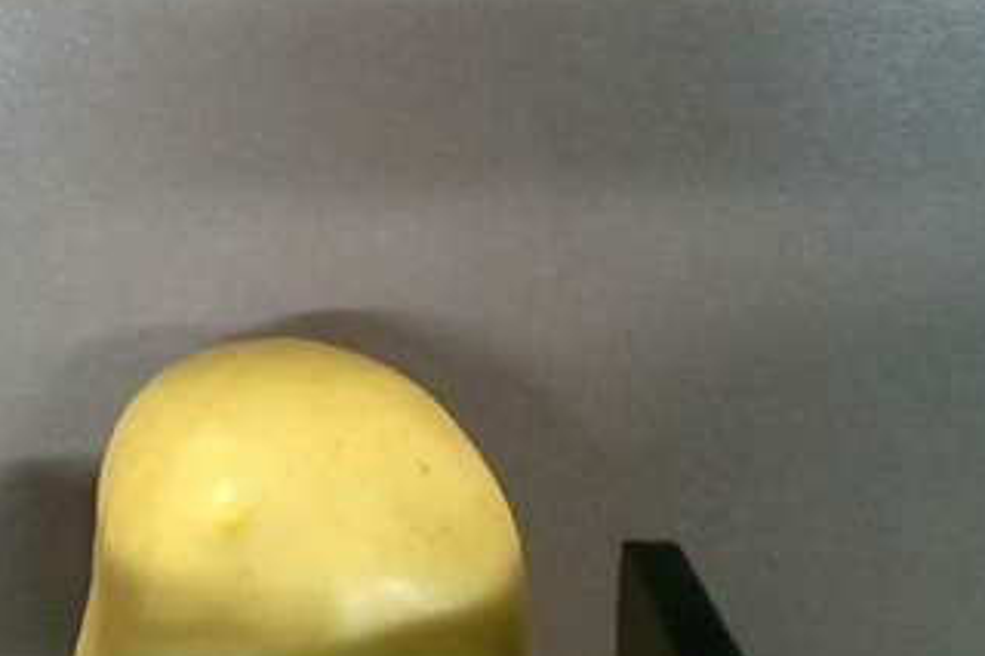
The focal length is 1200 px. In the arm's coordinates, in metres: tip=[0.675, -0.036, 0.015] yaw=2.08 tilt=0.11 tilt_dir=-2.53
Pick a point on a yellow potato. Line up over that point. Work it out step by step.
Yellow potato: pixel (290, 605)
Where the gripper would land: (269, 621)
Offset right in the picture ~ 0.005 m
Offset up in the picture ~ 0.013 m
Picture right, in the arm's axes = (cos(yaw), sin(yaw)) = (cos(2.08), sin(2.08)) = (-0.487, 0.873)
Picture up, in the arm's axes = (-sin(yaw), cos(yaw)) = (-0.873, -0.487)
Move = offset right * picture right + offset up * picture up = 0.005 * (-0.487, 0.873) + 0.013 * (-0.873, -0.487) = (-0.014, -0.002) m
Goal = tip + move = (0.675, -0.036) + (-0.014, -0.002) = (0.661, -0.038) m
Distance to move = sqrt((-0.014)**2 + (-0.002)**2) = 0.014 m
Already lined up (within 0.02 m)? 0.014 < 0.02, so yes
